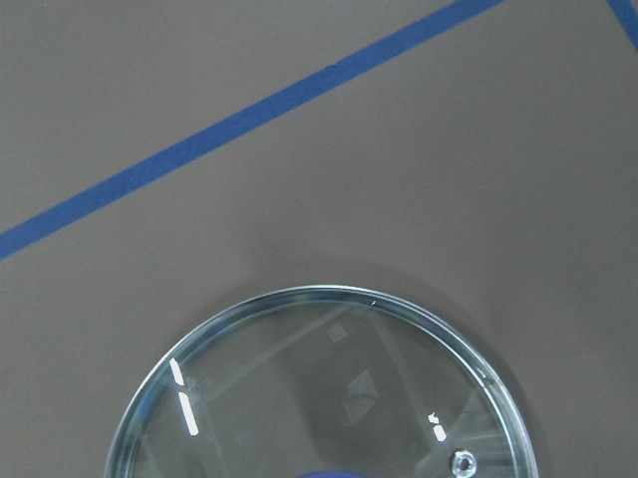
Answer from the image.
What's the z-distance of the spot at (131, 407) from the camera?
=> approximately 195 mm
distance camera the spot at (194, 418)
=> approximately 195 mm
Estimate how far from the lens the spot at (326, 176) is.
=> approximately 205 mm
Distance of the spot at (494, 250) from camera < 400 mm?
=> yep
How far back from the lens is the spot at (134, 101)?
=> approximately 205 mm
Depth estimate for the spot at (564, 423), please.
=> approximately 201 mm
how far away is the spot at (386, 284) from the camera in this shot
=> approximately 203 mm
